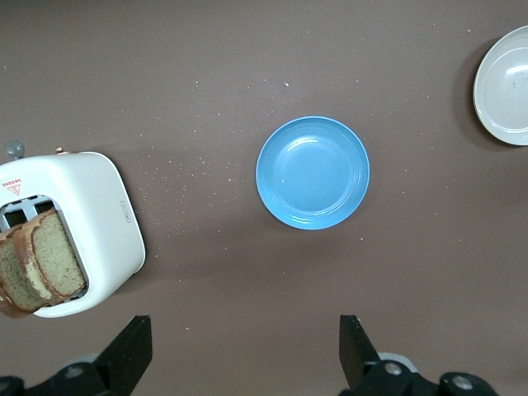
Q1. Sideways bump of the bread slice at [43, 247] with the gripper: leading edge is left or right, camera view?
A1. Left

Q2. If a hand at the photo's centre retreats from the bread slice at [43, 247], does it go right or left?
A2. Right

